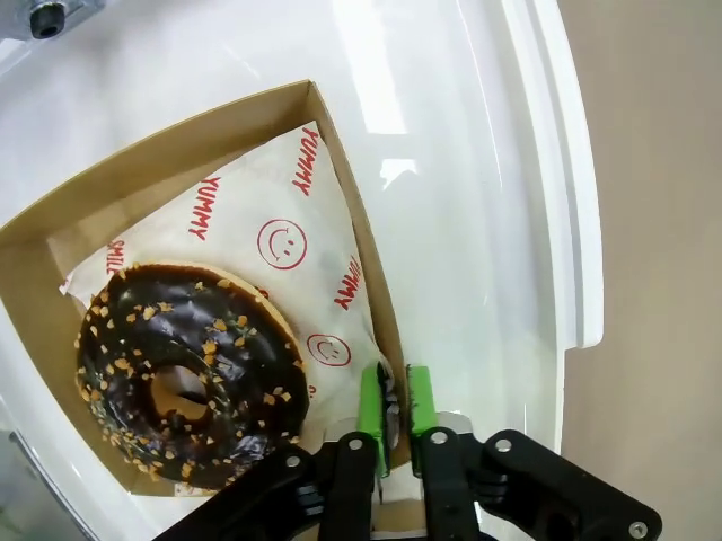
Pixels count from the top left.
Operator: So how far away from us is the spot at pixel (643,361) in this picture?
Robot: 16.5 centimeters
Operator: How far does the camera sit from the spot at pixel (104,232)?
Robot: 13.7 centimeters
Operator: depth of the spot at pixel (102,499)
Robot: 18.9 centimeters
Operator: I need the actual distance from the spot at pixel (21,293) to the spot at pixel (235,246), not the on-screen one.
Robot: 9.0 centimeters
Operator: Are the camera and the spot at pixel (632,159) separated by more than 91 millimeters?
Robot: yes
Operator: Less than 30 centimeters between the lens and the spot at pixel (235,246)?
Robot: yes
